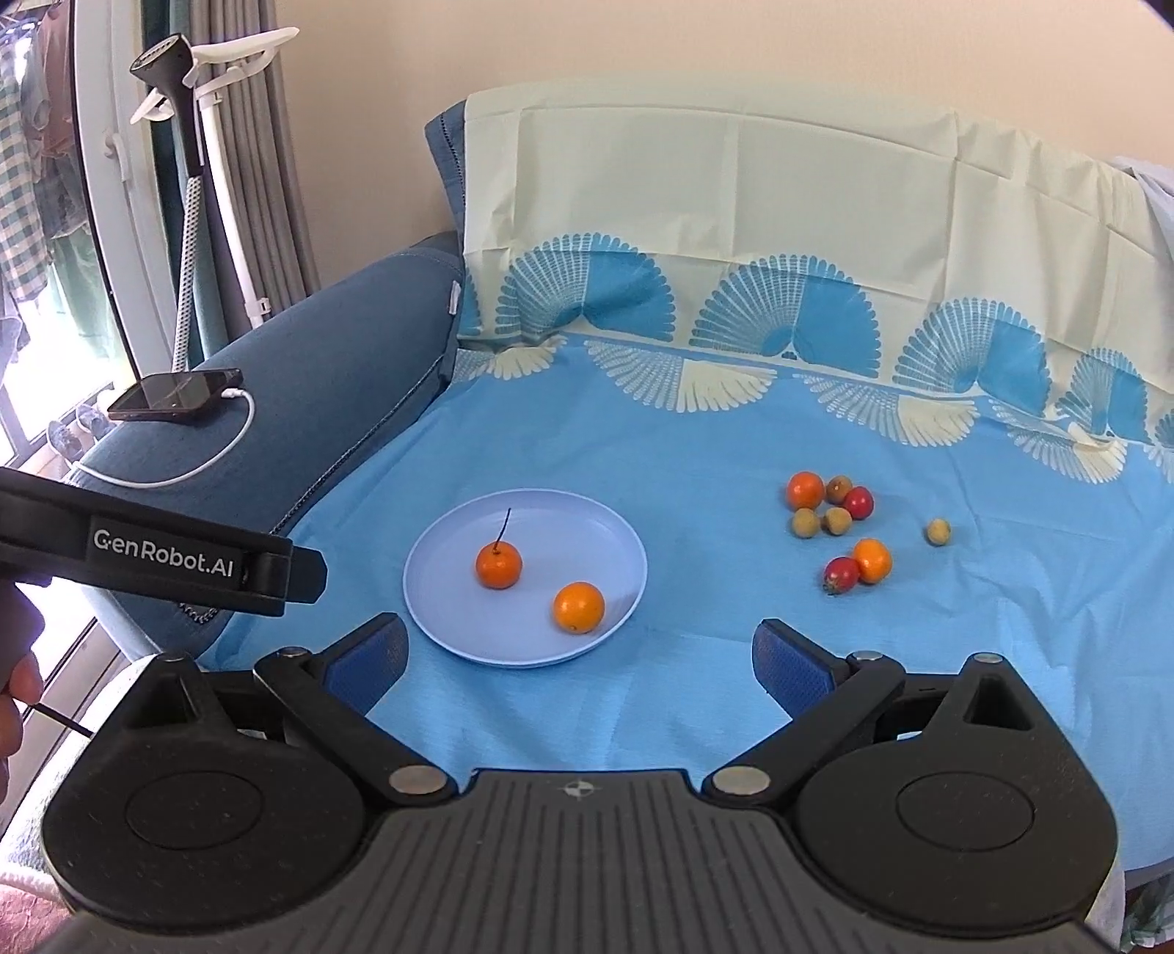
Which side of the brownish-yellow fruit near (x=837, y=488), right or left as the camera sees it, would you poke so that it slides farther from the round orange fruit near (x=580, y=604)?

Left.

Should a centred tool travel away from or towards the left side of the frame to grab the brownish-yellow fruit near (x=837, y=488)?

Away from.

